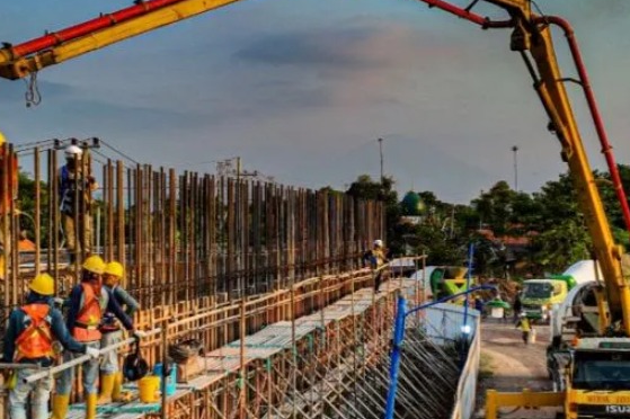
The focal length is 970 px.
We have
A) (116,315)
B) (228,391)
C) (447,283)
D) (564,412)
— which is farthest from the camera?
(447,283)

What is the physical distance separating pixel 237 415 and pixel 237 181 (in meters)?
6.15

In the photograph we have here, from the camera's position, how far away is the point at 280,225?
23.1 m

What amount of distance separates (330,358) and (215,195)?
4220mm

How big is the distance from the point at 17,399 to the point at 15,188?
15.8 feet

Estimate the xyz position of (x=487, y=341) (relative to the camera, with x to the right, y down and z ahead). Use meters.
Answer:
(7.73, 5.95, 42.59)

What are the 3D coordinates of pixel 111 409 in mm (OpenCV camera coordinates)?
(-2028, 2025, 10061)

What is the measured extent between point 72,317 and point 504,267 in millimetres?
54751

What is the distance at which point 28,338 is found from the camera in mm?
9616

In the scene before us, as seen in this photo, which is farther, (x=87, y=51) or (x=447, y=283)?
(x=447, y=283)

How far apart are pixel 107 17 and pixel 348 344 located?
9356mm

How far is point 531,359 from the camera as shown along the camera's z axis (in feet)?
121

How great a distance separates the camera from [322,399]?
17.6m

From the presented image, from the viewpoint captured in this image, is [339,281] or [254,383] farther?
[339,281]

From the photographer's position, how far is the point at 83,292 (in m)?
10.2

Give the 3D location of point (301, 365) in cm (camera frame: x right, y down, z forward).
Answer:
(-23, 293, 1823)

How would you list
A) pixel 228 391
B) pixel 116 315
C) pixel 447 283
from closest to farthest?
1. pixel 116 315
2. pixel 228 391
3. pixel 447 283

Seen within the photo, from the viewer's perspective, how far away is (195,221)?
18.8 metres

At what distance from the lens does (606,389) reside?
19192mm

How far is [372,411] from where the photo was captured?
21.7 metres

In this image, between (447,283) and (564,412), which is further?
(447,283)

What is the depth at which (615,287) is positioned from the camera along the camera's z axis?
22982 mm

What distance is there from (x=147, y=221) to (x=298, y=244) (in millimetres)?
9531
